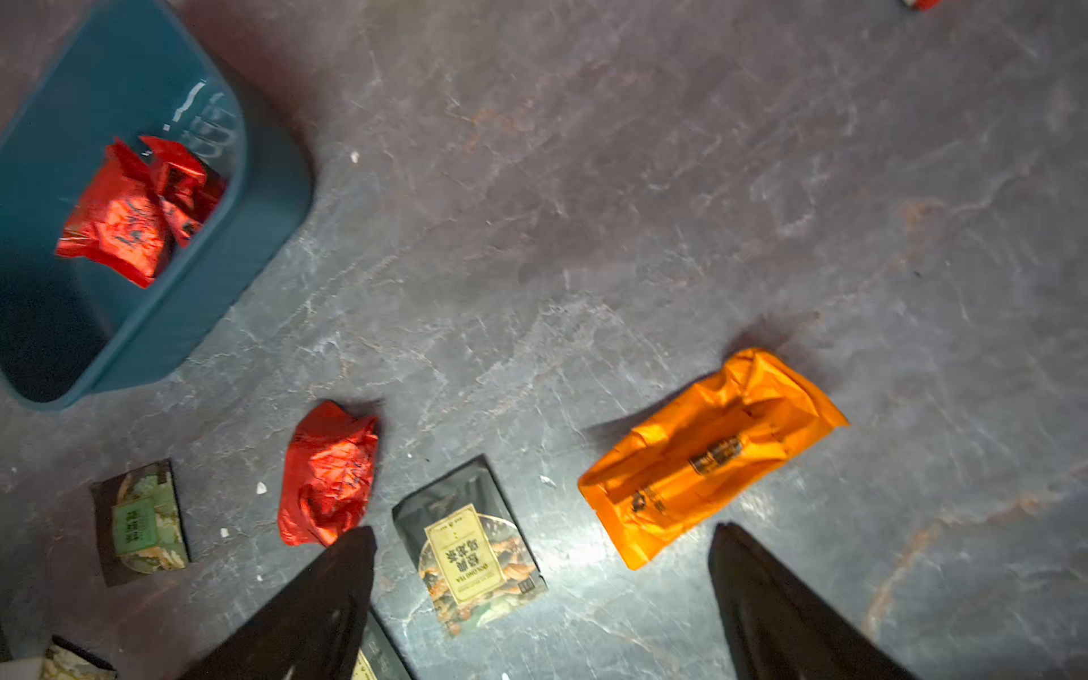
The object referred to as the orange tea bag @ (749, 416) is roughly 125 millimeters long.
Seen from the camera, the teal storage box lies at a depth of 305 millimeters.
